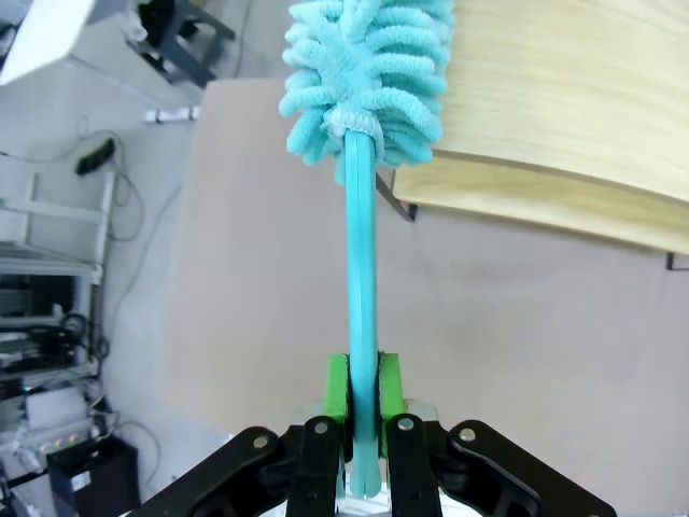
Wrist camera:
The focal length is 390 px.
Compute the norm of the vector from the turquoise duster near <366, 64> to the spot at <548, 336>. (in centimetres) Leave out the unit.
47.4
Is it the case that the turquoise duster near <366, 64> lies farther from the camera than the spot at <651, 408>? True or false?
false
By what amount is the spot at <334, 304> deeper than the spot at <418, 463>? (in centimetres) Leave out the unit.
47.4
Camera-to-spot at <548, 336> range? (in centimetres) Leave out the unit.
48.4
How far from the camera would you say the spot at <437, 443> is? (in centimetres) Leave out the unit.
10.1
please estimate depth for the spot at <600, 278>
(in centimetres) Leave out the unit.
46.6
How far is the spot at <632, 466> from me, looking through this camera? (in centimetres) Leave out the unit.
43.4
